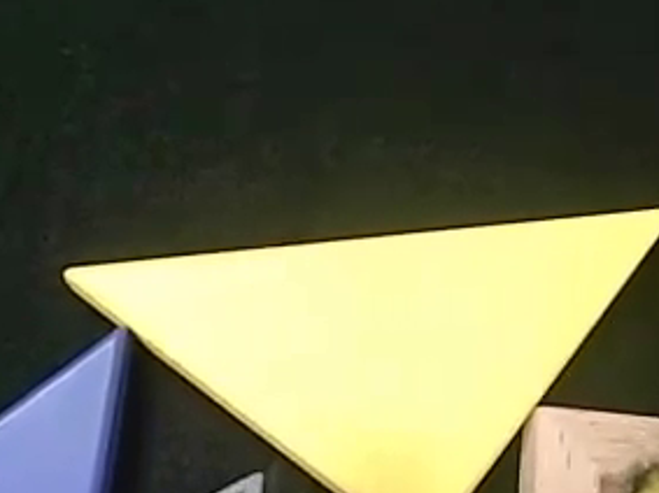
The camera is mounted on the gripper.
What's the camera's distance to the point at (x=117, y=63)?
Approx. 17.7 cm
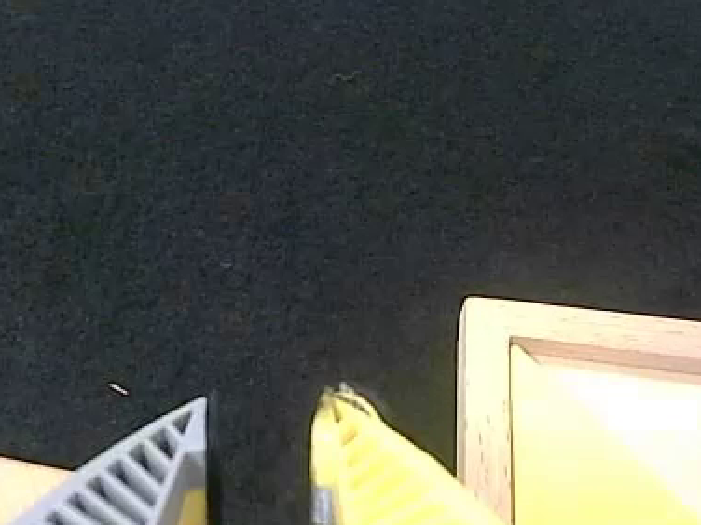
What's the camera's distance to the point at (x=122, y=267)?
Approx. 20.2 cm
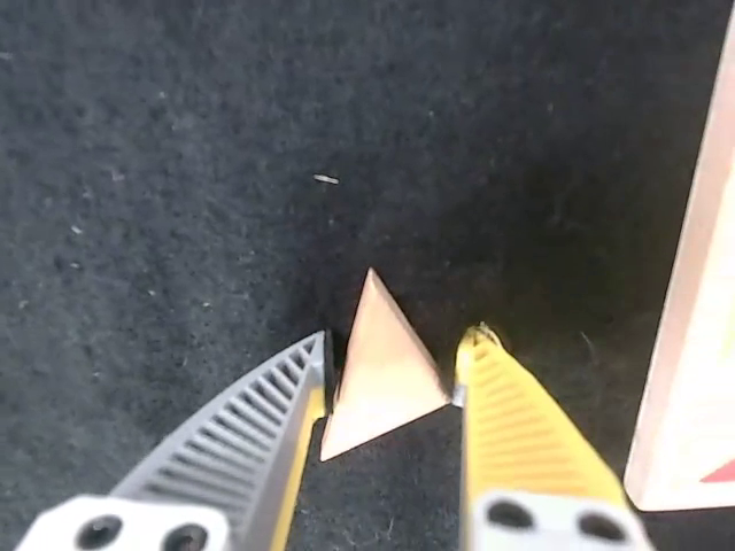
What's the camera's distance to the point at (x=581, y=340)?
Approx. 11.3 cm
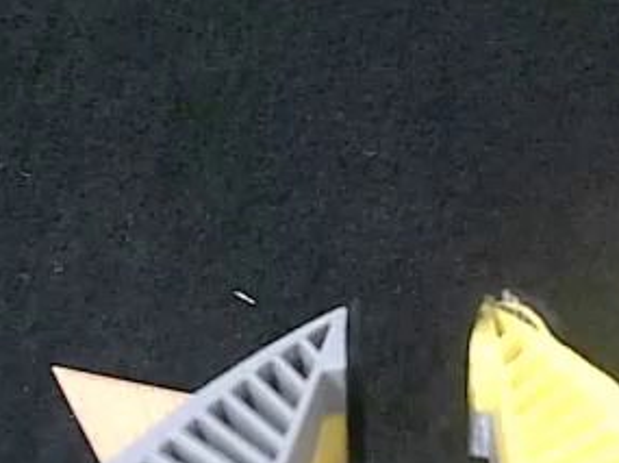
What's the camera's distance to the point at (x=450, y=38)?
Approx. 21.6 cm
